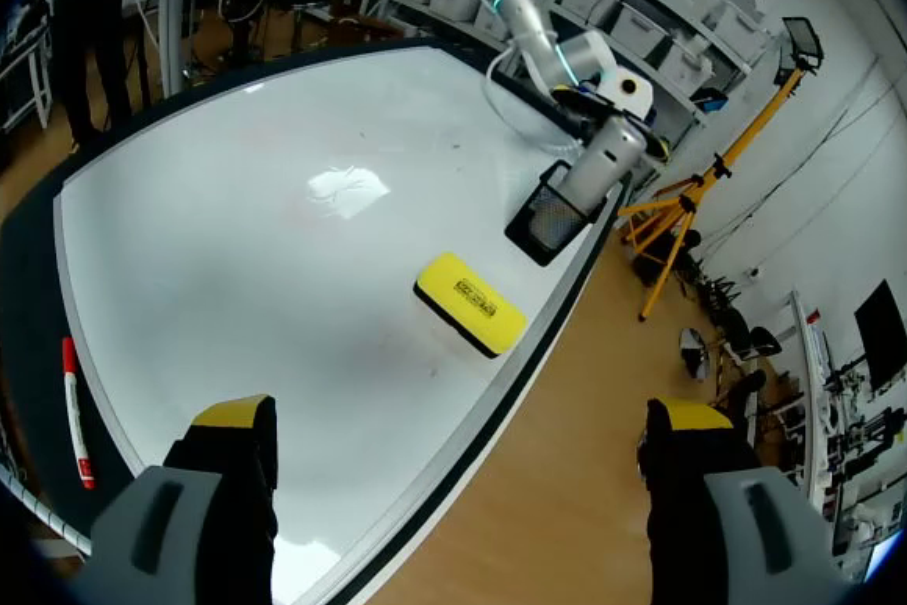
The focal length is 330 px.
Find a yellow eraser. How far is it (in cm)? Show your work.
Pixel: (462, 299)
Endpoints: (427, 268), (513, 343)
Size in pixels = sqrt((513 - 427)^2 + (343 - 268)^2) = 114 px
Real size ≈ 10.8 cm
Depth = focal length * real size / size in pixels = 330 * 10.8 / 114 = 31.3 cm
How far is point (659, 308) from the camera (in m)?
1.763
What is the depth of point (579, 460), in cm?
106.1
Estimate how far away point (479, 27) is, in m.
1.757
